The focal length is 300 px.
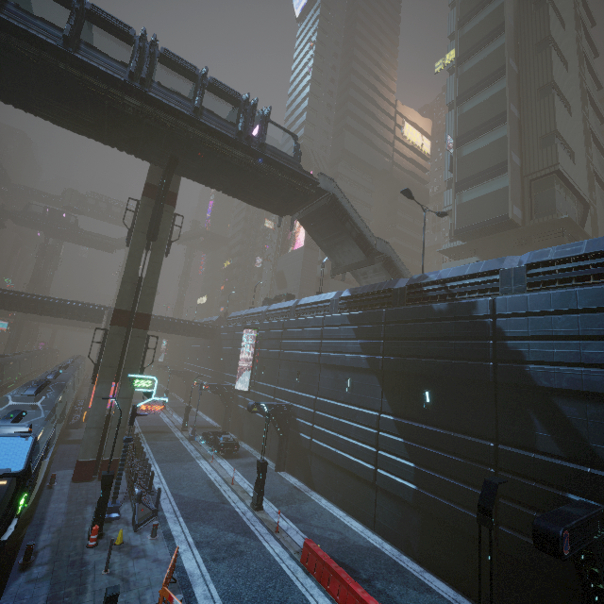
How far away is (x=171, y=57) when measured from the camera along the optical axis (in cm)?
1666

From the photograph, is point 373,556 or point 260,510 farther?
point 260,510

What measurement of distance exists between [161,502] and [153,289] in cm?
1271

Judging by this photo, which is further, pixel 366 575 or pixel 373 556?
pixel 373 556

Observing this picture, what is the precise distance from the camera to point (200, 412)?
41.6 m

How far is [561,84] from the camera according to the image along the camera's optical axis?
32.8m

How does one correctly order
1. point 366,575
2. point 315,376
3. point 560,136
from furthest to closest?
point 560,136 > point 315,376 > point 366,575

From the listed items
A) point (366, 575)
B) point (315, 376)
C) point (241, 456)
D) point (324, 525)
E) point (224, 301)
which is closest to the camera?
point (366, 575)

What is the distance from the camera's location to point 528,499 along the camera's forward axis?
10.7 metres

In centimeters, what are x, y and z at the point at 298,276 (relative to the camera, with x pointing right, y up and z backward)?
(-54, 427, -4966)

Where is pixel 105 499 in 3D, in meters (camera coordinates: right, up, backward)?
(-8.41, -8.45, -12.91)

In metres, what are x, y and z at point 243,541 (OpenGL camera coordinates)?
(-2.68, -10.86, -13.71)

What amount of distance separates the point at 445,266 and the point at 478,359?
26867 millimetres

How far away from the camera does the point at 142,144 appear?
61.3 ft

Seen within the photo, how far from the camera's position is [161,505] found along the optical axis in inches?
629

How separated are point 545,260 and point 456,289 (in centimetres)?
371

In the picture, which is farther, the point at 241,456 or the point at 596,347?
the point at 241,456

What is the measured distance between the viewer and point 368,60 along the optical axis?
191 ft

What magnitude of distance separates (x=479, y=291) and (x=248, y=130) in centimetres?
1619

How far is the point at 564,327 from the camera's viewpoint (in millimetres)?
10891

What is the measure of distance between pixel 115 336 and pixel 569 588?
23434mm

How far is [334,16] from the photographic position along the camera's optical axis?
60125 mm

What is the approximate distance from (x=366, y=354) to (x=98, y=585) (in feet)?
50.2
